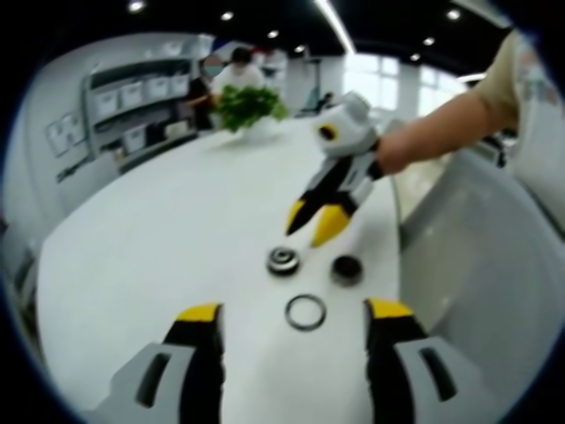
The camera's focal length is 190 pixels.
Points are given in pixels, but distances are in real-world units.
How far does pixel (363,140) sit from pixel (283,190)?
Approximately 25.2 cm

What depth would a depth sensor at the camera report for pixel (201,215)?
Approximately 35.4 cm

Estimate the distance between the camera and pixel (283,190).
Approximately 42.5 cm

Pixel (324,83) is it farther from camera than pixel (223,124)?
Yes

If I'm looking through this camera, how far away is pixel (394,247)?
Approximately 26.6 cm

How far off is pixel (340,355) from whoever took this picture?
Approximately 14.8 cm

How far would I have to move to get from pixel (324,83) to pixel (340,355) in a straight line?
Approximately 520.8 cm

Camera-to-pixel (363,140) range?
Approximately 19.5 cm

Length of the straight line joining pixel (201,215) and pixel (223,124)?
Approximately 60.1 cm

